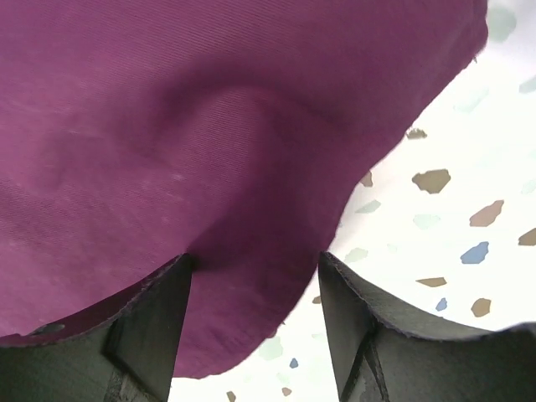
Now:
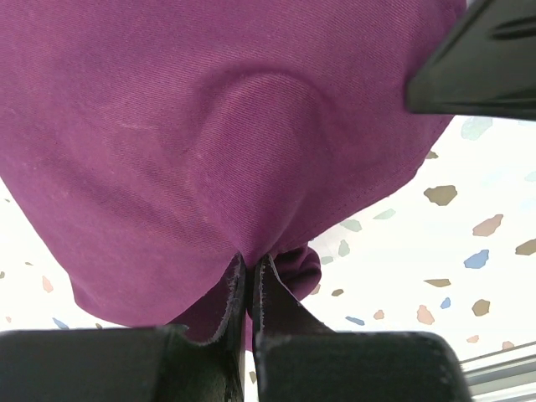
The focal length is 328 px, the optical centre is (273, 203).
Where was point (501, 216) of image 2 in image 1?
[501, 202]
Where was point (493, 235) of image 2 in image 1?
[493, 225]
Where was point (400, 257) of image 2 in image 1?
[389, 256]
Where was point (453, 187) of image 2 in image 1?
[446, 171]
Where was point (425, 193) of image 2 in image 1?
[413, 179]
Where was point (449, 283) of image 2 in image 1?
[444, 282]
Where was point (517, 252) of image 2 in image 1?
[520, 243]
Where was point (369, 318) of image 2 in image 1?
hidden
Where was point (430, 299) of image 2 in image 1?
[424, 301]
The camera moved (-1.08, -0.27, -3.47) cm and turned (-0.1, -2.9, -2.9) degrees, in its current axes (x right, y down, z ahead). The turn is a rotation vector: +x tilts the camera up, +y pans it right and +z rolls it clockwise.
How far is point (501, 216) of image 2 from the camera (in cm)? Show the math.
In image 1: (501, 202)
Lens distortion: small
With the camera's turn undone = (501, 202) rotated by (0.1, 2.9, 2.9) degrees = (526, 214)
Shift in x = 526 - 501 = 25 px
Pixels from centre = 526 - 273 = 253 px
Depth = (focal length * move right - pixels from centre * move ahead) / shift = (328 * (-1.08) - 253 * (-3.47)) / 25 = (-354.24 - (-877.91)) / 25 = 523.67 / 25 = 20.9 cm
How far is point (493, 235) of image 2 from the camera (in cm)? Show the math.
In image 1: (493, 225)
Lens distortion: small
With the camera's turn undone = (493, 225) rotated by (0.1, 2.9, 2.9) degrees = (516, 237)
Shift in x = 516 - 493 = 23 px
Pixels from centre = 516 - 273 = 243 px
Depth = (focal length * move right - pixels from centre * move ahead) / shift = (328 * (-1.08) - 243 * (-3.47)) / 23 = (-354.24 - (-843.21)) / 23 = 488.97 / 23 = 21.3 cm
